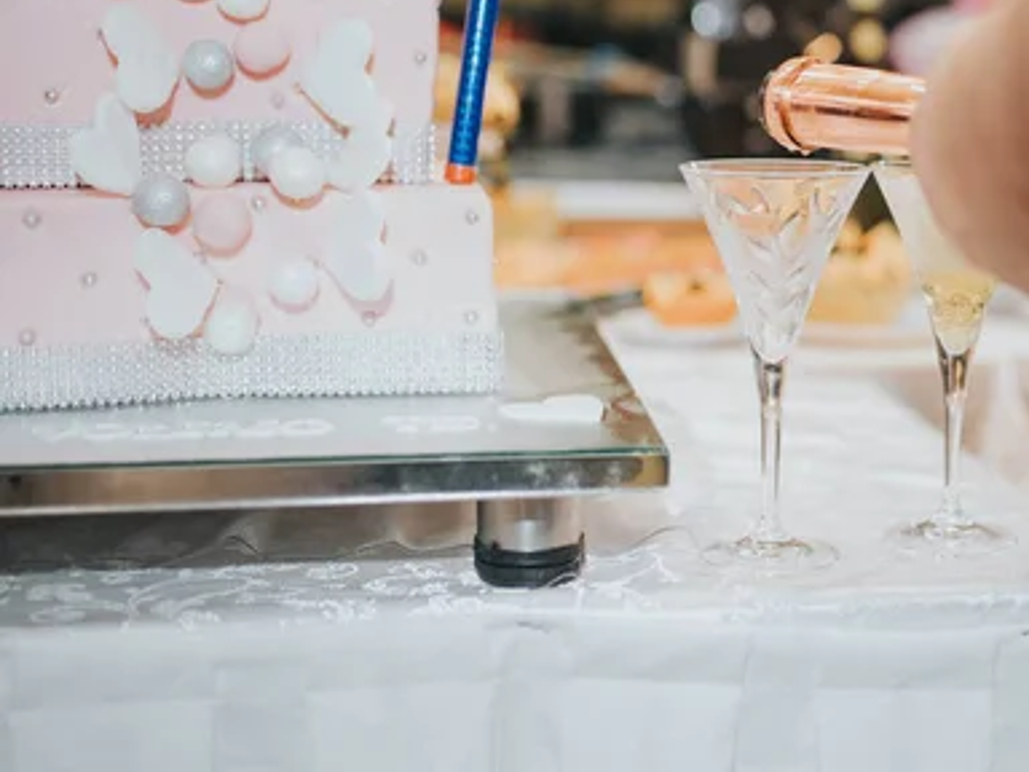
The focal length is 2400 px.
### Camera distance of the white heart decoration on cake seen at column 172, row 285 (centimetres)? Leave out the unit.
115.7

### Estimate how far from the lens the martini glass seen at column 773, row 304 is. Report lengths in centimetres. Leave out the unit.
114.6

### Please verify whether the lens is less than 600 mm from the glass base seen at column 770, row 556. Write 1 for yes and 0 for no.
0

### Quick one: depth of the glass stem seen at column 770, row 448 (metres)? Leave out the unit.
1.155

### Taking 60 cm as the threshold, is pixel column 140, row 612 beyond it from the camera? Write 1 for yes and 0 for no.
1

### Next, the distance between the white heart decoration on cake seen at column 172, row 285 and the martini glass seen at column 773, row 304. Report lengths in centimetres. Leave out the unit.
29.0

